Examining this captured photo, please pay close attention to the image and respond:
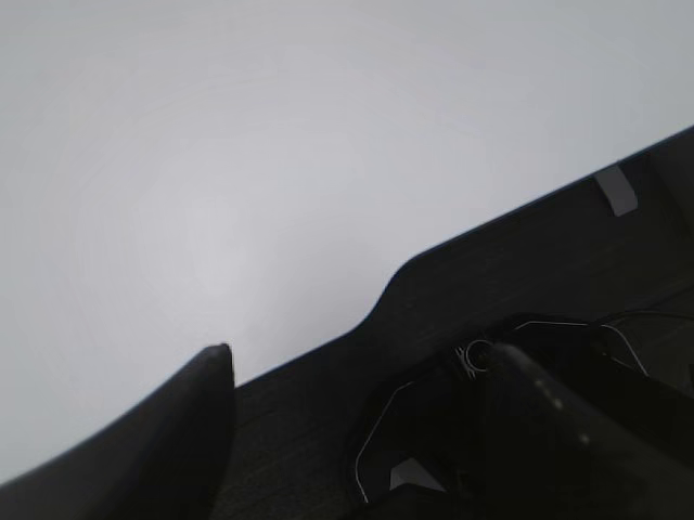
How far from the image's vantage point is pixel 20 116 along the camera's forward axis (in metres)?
0.335

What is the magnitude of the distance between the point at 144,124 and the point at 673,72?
35.9cm

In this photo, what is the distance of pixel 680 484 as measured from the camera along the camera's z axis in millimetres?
68

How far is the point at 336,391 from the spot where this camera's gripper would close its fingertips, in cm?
91.2

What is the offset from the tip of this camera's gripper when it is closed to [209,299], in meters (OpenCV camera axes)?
(-0.083, -0.001, 0.192)

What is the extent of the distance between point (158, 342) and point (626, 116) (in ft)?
1.087

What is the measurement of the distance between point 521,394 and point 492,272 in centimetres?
103.0

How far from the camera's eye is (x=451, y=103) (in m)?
0.356

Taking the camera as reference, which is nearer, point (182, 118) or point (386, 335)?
point (182, 118)

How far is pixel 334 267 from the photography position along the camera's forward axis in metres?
0.322

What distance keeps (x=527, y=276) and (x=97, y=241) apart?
937 mm

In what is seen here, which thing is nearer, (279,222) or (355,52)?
(279,222)

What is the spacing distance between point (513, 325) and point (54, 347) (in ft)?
2.803

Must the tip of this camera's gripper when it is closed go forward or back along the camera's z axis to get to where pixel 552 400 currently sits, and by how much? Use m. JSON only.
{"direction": "back", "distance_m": 0.028}

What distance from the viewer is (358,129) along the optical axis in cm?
34.7

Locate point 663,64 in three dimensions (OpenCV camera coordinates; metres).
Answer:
(0.220, -0.122, 0.374)

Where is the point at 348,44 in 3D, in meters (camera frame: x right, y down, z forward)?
(0.001, -0.132, 0.363)

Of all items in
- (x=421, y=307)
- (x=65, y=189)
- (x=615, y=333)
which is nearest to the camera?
(x=65, y=189)

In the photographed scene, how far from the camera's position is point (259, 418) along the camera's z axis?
3.199ft

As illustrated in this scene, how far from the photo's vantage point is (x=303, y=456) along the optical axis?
96.4 centimetres

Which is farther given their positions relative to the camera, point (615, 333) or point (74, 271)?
point (615, 333)

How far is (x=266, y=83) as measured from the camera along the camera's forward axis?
0.352 metres

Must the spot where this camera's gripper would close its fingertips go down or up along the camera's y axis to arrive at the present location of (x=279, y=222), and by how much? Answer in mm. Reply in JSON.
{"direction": "up", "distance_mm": 46}

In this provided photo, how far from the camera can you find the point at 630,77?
0.370 m

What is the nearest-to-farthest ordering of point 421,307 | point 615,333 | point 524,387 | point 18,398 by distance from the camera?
point 524,387
point 18,398
point 615,333
point 421,307

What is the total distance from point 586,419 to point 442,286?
1.002 meters

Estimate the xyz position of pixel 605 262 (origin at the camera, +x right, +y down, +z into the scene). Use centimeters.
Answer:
(53.8, 4.7, 111.9)
